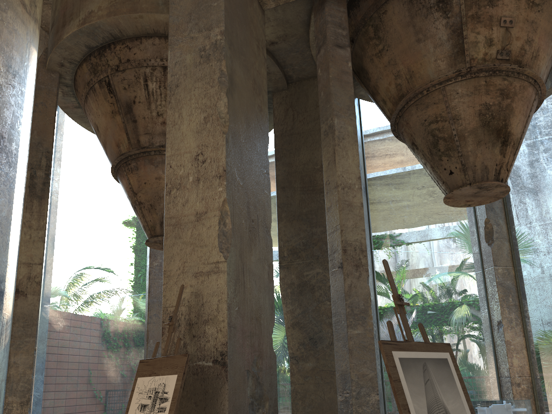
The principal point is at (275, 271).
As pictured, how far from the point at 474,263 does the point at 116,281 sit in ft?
88.8

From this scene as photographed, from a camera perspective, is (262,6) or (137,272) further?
(137,272)

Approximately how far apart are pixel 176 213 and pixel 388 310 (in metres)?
38.2

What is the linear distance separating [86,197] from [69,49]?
693 inches

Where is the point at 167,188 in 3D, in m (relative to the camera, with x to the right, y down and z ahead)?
(-0.99, -0.76, 4.34)

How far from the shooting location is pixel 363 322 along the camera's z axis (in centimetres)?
498

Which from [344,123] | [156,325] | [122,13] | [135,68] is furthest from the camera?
[156,325]

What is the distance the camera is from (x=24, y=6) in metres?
10.8

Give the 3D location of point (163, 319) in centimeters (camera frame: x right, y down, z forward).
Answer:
(-97, 42, 406)

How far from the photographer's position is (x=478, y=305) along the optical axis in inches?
1588

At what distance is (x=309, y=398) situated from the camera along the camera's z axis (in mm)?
7345

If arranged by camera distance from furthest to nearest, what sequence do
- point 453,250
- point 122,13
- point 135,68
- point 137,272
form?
point 453,250 → point 137,272 → point 135,68 → point 122,13

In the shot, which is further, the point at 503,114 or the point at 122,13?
the point at 122,13

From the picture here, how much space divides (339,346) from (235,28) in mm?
3419

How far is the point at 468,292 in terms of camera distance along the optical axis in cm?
5286

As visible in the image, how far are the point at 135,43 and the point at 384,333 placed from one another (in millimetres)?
34891

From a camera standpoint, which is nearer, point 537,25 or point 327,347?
point 537,25

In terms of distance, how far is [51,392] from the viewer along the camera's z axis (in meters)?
31.4

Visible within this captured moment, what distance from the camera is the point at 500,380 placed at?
26.3 feet

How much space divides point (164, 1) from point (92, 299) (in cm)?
3270

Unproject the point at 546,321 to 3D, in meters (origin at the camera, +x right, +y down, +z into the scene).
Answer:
(23.80, 4.40, 41.71)

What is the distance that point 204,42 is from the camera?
4548mm

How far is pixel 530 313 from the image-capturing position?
41507 mm
